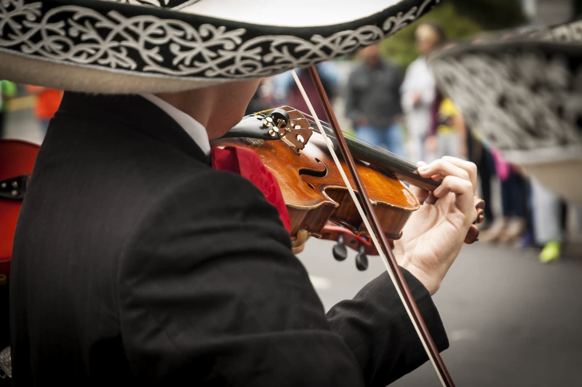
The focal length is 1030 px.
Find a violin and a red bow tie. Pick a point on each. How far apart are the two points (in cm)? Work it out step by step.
Violin: at (326, 180), depth ≈ 104.9 cm
Red bow tie: at (252, 173), depth ≈ 87.1 cm
Offset across the image ≈ 6.9 cm
Depth offset = 104.9 - 87.1 = 17.8 cm
Straight-line distance = sqrt(offset across the image^2 + depth offset^2) = sqrt(6.9^2 + 17.8^2) = 19.1 cm
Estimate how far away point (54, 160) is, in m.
0.79
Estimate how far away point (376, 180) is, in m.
1.10
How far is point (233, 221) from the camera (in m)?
0.74
